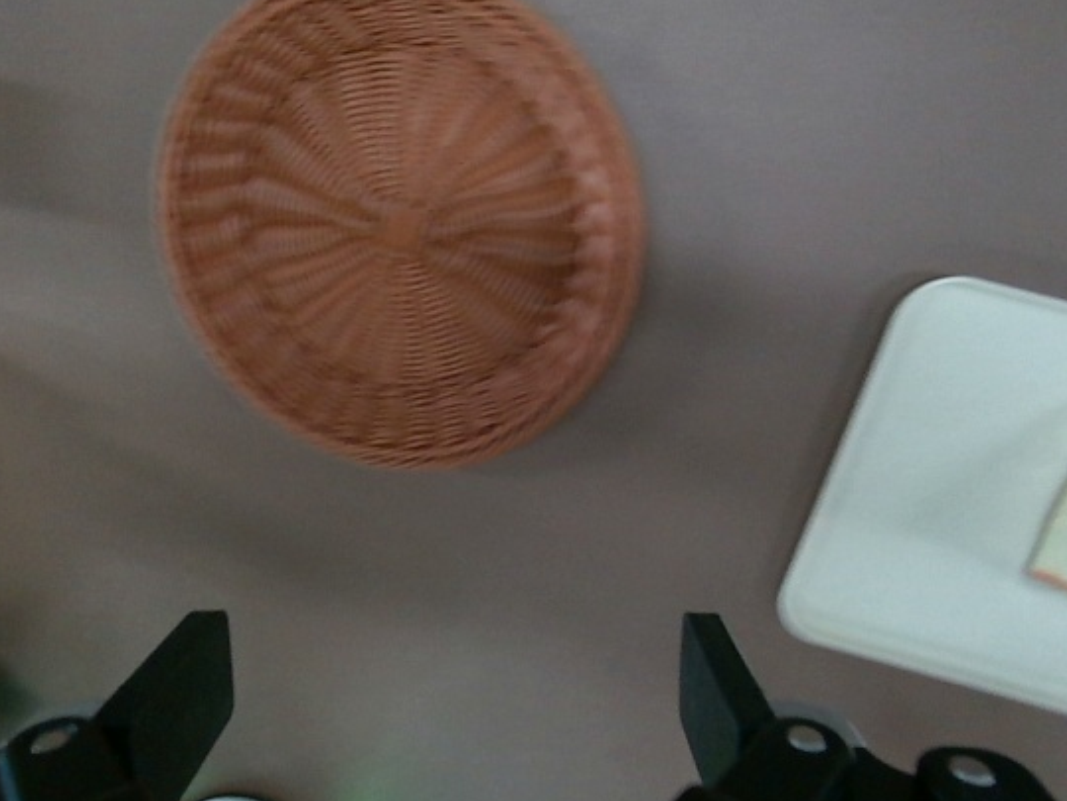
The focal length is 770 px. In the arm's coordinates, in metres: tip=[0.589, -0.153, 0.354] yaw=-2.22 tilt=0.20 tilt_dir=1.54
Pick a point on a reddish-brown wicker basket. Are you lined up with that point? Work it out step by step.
Reddish-brown wicker basket: at (406, 234)
Going straight down, the gripper lands at: (581, 318)
Offset right in the image ≈ -0.115 m
Offset up in the image ≈ 0.049 m
Image right, in the arm's axes = (cos(yaw), sin(yaw)) = (cos(-2.22), sin(-2.22)) = (-0.605, -0.797)
Image up, in the arm's axes = (-sin(yaw), cos(yaw)) = (0.797, -0.605)
Move = offset right · image right + offset up · image up = -0.115 · (-0.605, -0.797) + 0.049 · (0.797, -0.605) = (0.109, 0.062) m
New position = tip + move = (0.589, -0.153) + (0.109, 0.062) = (0.698, -0.091) m
Length of the move = √(0.109² + 0.062²) = 0.125 m
Lined up (within 0.02 m)? 0.125 ≥ 0.02, so no
